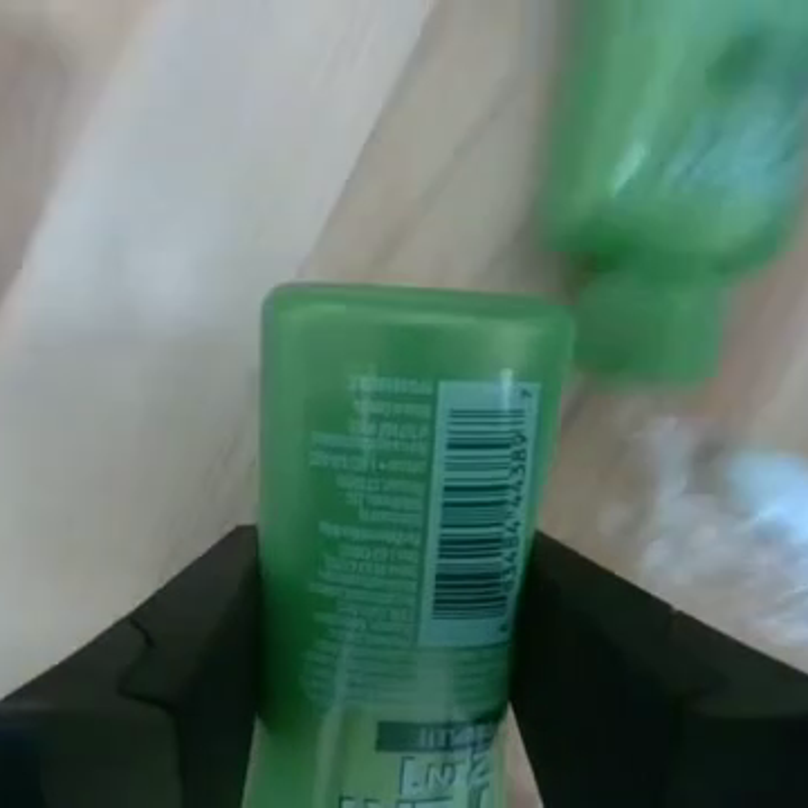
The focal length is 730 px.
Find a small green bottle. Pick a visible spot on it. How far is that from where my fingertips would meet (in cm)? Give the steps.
Where the fingertips would meet: at (381, 538), depth ≈ 11.0 cm
Small green bottle: at (411, 494), depth ≈ 8.4 cm
Ahead = object depth - fingertip depth = 8.4 - 11.0 = -2.6 cm
Right of the fingertips ≈ 0.1 cm
Down from the fingertips ≈ -0.9 cm
Straight-line distance = sqrt(ahead^2 + right^2 + down^2) = sqrt((-2.6)^2 + 0.1^2 + (-0.9)^2) = 2.8 cm
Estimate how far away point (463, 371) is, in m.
0.08
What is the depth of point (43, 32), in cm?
12.3
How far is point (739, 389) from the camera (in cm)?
13.3
